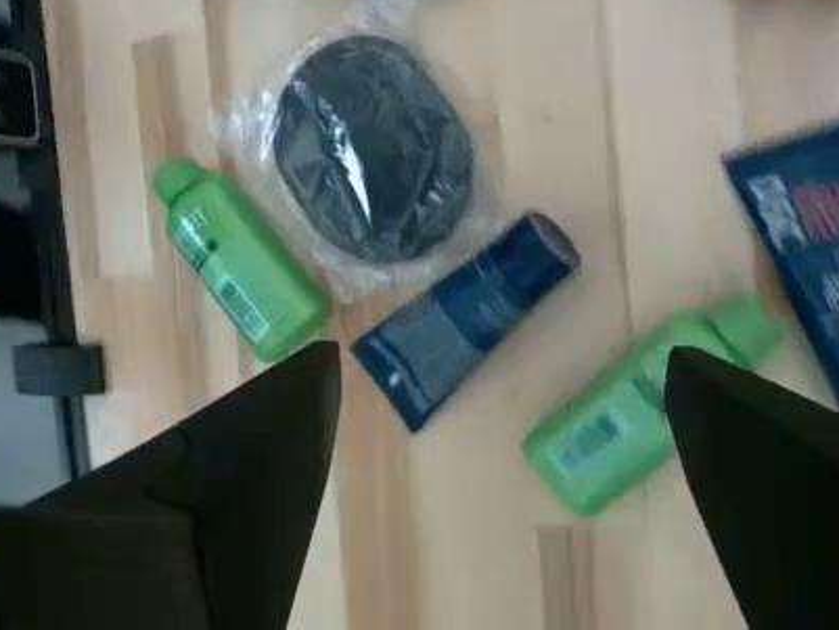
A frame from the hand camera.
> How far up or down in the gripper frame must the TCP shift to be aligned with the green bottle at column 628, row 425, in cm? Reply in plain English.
About 7.9 centimeters down.
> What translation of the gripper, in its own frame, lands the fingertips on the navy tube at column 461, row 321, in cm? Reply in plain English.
It's 0.4 centimeters left, 5.6 centimeters down and 13.8 centimeters forward in the gripper's frame.
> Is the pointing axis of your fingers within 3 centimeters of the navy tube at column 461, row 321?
No.
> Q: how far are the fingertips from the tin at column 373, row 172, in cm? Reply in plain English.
Close to 18.2 centimeters.
